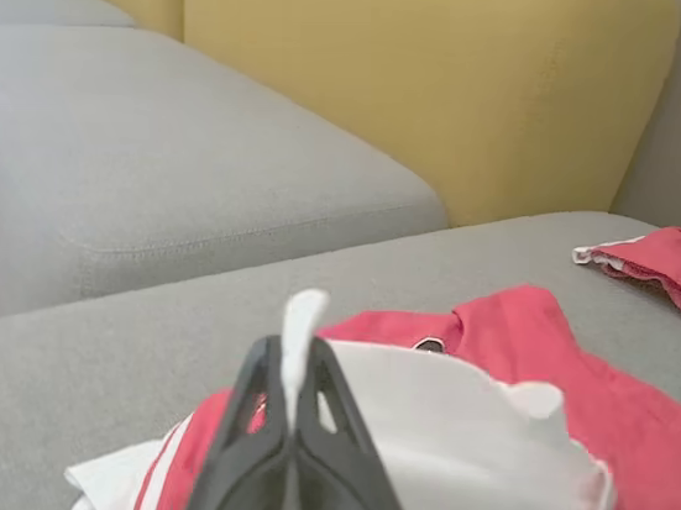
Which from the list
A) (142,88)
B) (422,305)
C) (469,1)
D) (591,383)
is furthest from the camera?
(142,88)

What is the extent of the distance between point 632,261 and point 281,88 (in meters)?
0.87

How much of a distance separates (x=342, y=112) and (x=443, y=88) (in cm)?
24.2

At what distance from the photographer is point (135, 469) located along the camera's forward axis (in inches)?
11.50

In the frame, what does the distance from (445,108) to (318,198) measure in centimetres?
28.7

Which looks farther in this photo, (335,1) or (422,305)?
(335,1)

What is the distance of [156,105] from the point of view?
940 millimetres

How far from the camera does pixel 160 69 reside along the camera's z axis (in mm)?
1158

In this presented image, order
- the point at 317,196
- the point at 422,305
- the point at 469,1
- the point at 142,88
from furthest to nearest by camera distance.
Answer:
1. the point at 142,88
2. the point at 469,1
3. the point at 317,196
4. the point at 422,305

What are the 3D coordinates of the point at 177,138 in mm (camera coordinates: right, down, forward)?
(-223, -158, 823)

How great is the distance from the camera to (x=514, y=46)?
2.715 ft

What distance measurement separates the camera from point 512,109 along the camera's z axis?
0.85 metres

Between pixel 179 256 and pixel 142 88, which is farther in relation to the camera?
pixel 142 88

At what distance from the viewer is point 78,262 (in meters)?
0.60

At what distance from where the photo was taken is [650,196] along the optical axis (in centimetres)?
102.0

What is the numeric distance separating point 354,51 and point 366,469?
1.07m

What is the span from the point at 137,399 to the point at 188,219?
336mm

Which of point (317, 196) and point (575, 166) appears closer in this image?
point (317, 196)

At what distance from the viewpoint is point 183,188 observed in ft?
2.32

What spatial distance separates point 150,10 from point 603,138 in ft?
4.31

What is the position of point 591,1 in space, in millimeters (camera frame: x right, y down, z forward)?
(307, -311, 792)

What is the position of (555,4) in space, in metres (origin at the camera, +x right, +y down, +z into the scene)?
(0.265, -0.311, 0.797)

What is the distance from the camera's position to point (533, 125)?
2.779 feet
